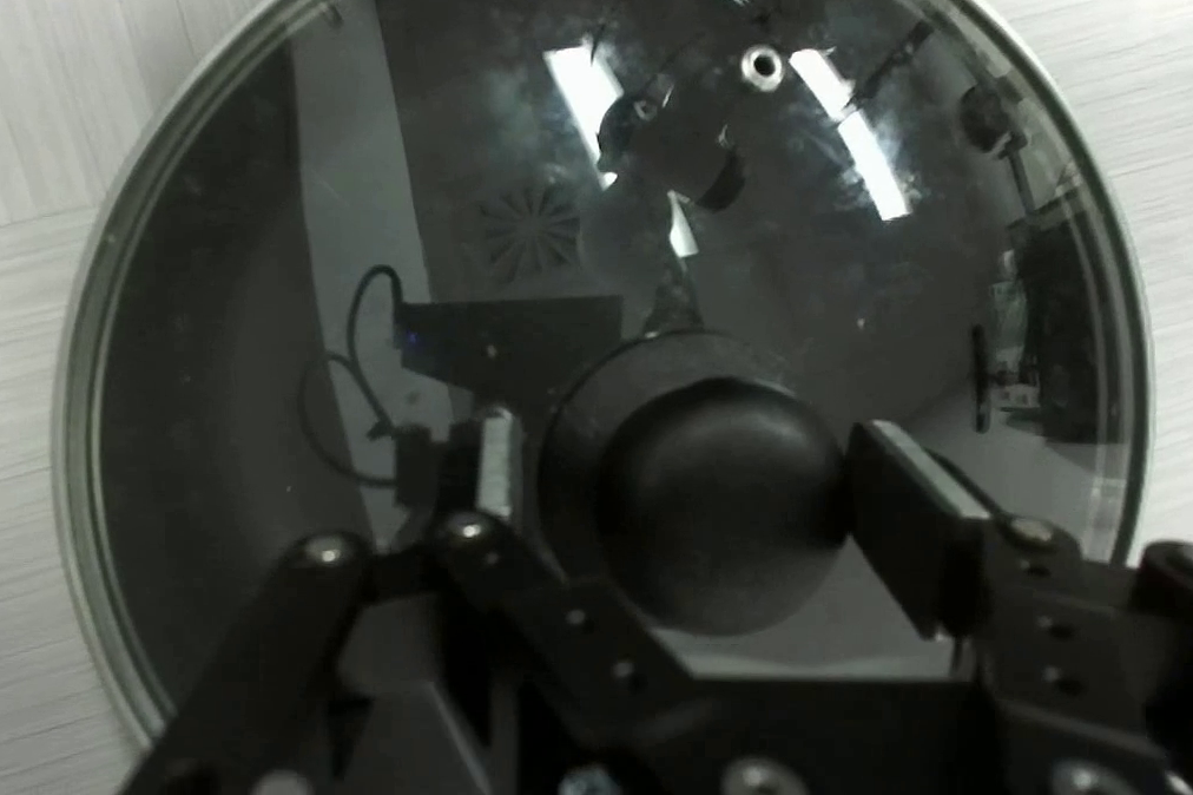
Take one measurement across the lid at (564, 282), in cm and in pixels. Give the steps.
True size ≈ 23.2 cm
Opposite edges: (64, 373), (1104, 186)
Apparent size = √((1104 - 64)² + (373 - 186)²) = 1057 px
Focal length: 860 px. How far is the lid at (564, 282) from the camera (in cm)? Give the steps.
Distance = focal length · true size / apparent size = 860 · 23.2 / 1057 = 18.9 cm
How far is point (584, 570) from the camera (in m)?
0.160
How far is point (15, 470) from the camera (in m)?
0.287
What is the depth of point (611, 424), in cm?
15.6
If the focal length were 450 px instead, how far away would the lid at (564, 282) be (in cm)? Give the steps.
Distance = focal length · true size / apparent size = 450 · 23.2 / 1057 = 9.9 cm
